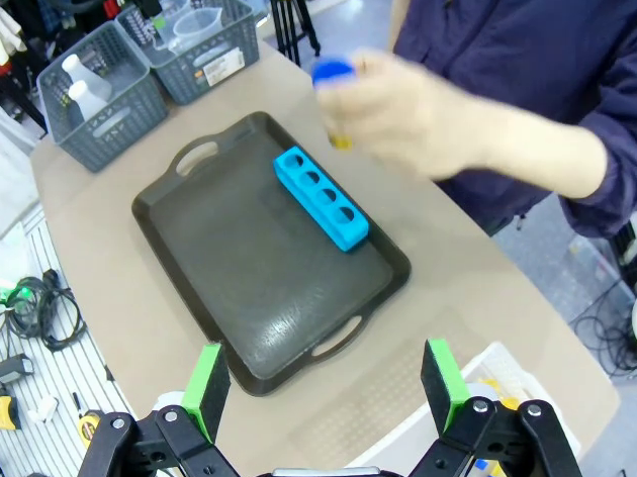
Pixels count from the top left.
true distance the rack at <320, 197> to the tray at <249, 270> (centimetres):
15.0
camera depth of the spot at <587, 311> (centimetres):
128.4
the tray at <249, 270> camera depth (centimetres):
53.6
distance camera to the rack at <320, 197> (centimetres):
50.9
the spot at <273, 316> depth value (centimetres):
51.0
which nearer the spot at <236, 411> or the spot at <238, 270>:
spot at <236, 411>
